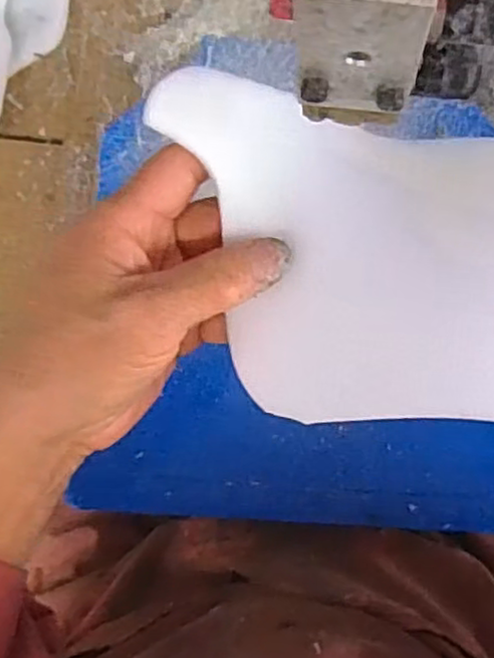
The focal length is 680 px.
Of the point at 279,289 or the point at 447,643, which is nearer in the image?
the point at 279,289

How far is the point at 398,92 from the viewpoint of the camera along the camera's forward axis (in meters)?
0.20

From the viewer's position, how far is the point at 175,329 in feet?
0.87

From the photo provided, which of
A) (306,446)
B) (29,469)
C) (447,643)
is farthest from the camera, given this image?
(306,446)

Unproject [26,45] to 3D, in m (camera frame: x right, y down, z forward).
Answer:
(-0.143, -0.191, 0.488)

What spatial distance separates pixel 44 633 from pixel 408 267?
0.24m

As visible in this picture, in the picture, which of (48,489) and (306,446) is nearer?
(48,489)

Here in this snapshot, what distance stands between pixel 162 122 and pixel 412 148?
0.329ft

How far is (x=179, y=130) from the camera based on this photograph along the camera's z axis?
10.87 inches

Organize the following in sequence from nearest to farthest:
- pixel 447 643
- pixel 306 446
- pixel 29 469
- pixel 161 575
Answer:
pixel 29 469
pixel 447 643
pixel 306 446
pixel 161 575

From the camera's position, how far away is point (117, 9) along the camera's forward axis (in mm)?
495

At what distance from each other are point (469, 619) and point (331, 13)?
15.36 inches

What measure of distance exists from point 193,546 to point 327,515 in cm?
11.0

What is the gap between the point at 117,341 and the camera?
10.09 inches

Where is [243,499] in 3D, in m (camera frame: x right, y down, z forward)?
(0.001, 0.113, 0.461)

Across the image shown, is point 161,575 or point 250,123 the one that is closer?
point 250,123

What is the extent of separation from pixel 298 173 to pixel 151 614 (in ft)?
1.11

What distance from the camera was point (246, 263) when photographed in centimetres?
27.3

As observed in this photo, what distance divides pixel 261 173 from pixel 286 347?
72 millimetres

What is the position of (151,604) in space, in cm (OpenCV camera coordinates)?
(-6.2, 19.1, 49.4)

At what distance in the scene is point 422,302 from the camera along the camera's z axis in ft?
0.91

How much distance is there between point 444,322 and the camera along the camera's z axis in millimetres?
276

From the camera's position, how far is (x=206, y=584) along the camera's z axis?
482 millimetres
